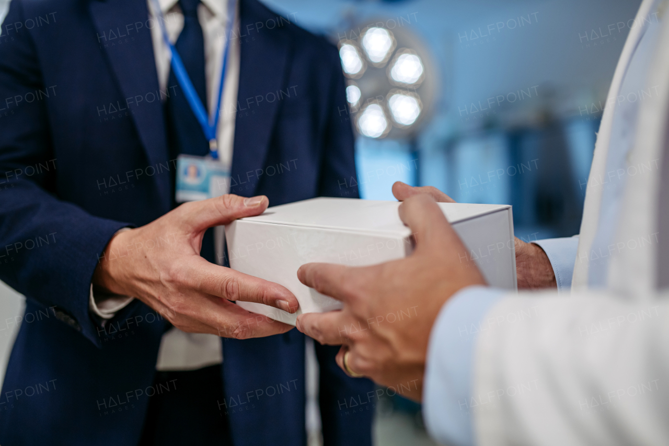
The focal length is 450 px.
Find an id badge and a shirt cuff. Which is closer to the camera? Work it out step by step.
Id badge: pixel (200, 178), depth ≈ 53.4 cm
Shirt cuff: pixel (107, 298), depth ≈ 48.0 cm
Compare the depths: 48.0 < 53.4
Answer: shirt cuff
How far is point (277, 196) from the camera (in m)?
0.596
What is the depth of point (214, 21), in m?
0.589
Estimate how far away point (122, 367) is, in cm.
49.8
